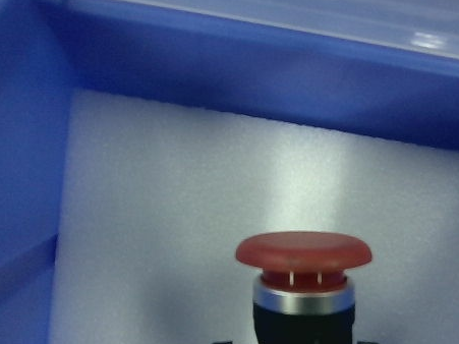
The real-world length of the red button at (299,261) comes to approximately 39 mm.
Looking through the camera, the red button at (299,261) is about 137 mm away.
